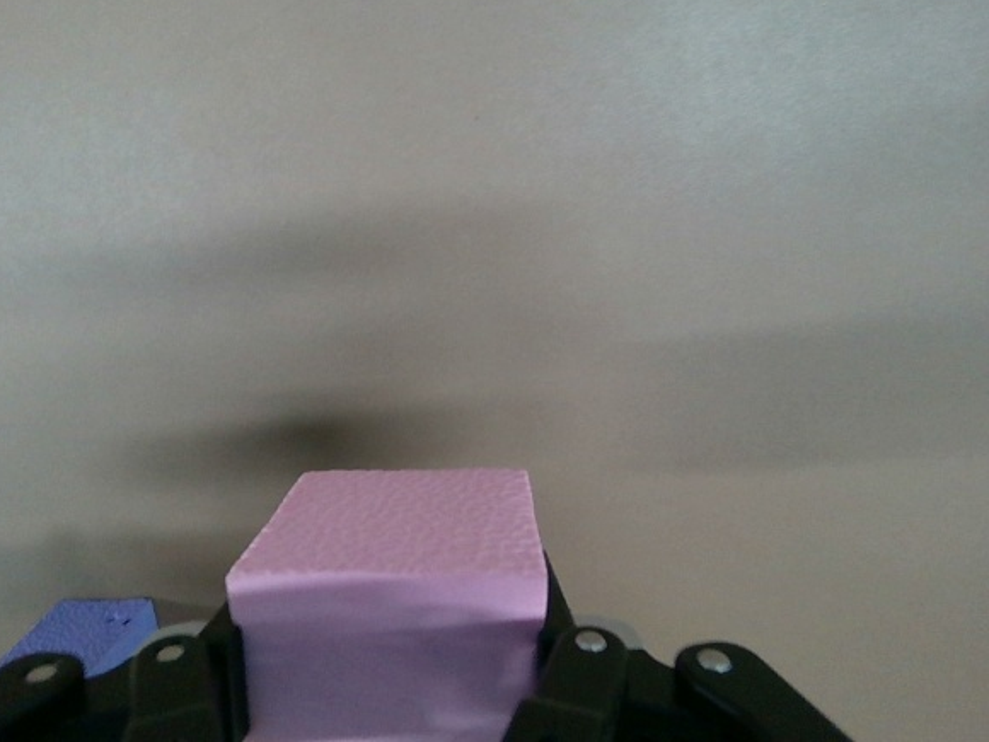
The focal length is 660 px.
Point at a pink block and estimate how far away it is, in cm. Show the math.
Location: (387, 592)
Edge pixels: (231, 605), (544, 605)
Size in pixels = 544 - 231 = 313 px
True size ≈ 5.8 cm
Depth = focal length * true size / size in pixels = 660 * 5.8 / 313 = 12.2 cm
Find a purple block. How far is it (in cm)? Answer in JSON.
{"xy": [99, 631], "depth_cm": 34.2}
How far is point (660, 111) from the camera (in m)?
0.285
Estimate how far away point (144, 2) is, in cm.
29.8
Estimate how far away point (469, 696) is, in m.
0.117
